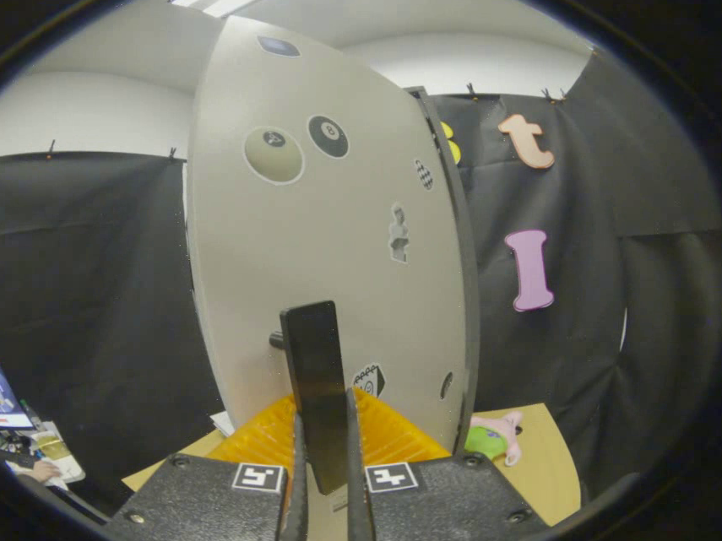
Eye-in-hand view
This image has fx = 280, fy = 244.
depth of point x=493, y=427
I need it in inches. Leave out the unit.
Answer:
21.8
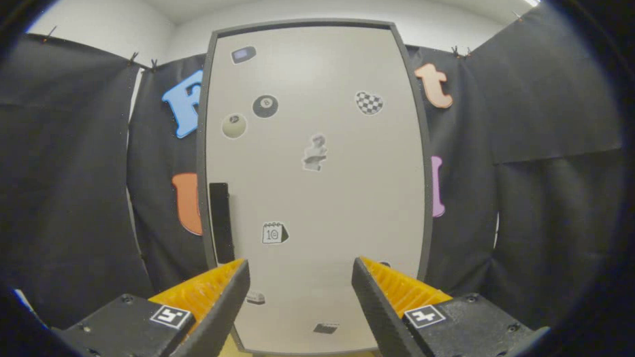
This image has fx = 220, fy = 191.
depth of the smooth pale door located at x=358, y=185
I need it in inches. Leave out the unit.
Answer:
13.5
